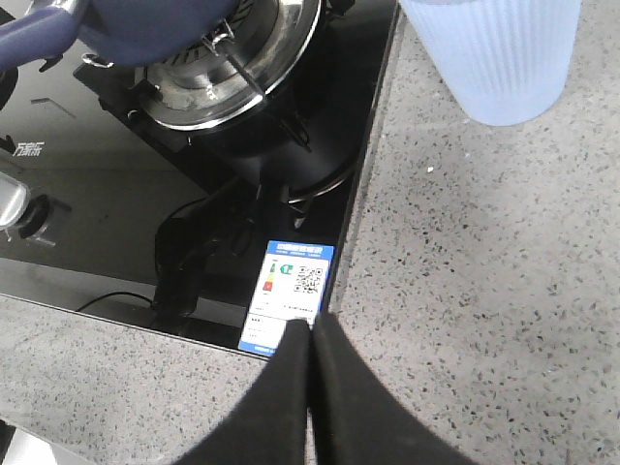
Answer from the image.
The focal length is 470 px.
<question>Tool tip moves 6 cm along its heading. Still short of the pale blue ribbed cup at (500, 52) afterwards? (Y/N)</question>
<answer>Y</answer>
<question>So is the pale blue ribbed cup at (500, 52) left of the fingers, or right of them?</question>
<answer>right</answer>
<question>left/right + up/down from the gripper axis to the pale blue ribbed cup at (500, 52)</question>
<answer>right: 7.9 cm / up: 6.7 cm</answer>
